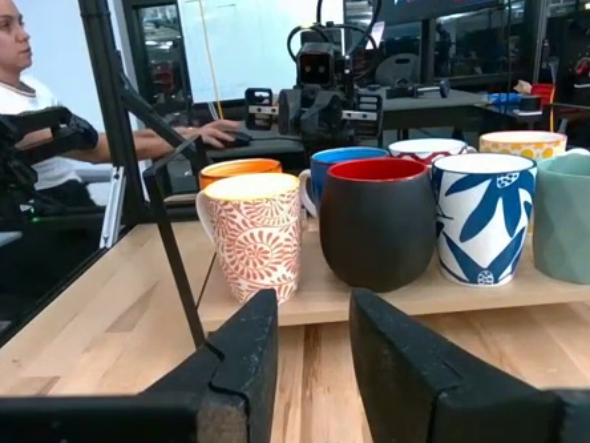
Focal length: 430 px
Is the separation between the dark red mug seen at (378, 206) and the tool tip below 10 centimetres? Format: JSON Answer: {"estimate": false}
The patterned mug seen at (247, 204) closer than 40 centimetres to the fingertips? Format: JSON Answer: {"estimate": true}
